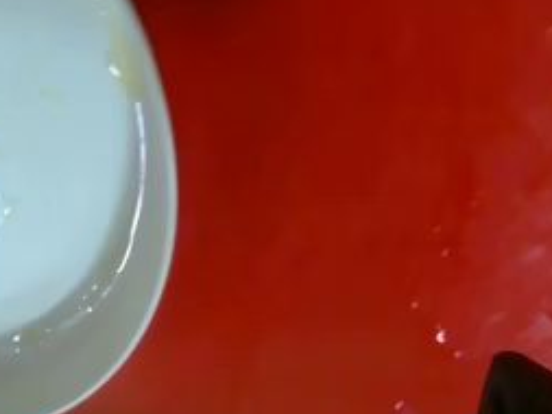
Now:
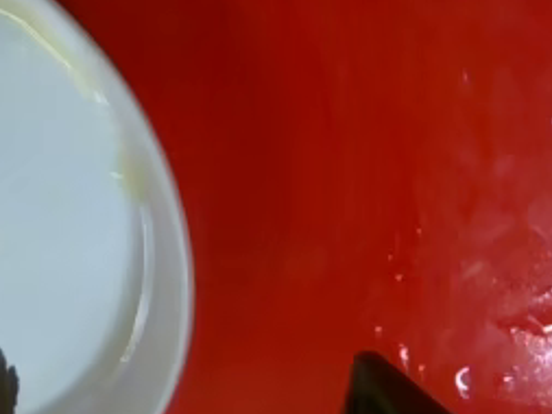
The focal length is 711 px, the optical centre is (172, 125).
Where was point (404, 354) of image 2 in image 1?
[441, 336]
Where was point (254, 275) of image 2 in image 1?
[282, 229]
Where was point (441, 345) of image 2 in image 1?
[485, 332]
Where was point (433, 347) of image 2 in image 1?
[474, 333]
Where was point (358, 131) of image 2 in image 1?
[418, 82]
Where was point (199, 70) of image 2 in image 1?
out of view
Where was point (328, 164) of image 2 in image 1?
[378, 115]
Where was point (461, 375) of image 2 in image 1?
hidden
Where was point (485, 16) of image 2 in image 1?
out of view
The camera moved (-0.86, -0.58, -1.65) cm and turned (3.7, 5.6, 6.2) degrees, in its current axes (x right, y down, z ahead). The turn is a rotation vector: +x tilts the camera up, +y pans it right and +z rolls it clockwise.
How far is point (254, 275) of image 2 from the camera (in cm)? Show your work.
Match in image 1: (282, 229)
Lens distortion: small
Without the rotation = (282, 229) rotated by (-3.7, -5.6, -6.2) degrees = (226, 266)
Disparity in x = 226 - 254 = -28 px
Pixels from centre = 226 - 172 = 54 px
Depth = (focal length × move right - pixels from centre × move ahead) / disparity = (711 × (-0.86) - 54 × (-1.65)) / (-28) = (-611.46 - (-89.1)) / (-28) = -522.36 / (-28) = 18.7 cm
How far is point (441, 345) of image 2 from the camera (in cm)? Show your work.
Match in image 1: (485, 332)
Lens distortion: small
Without the rotation = (485, 332) rotated by (-3.7, -5.6, -6.2) degrees = (433, 343)
Disparity in x = 433 - 441 = -8 px, too small to triangulate
Estimated depth ≈ 18.6 cm
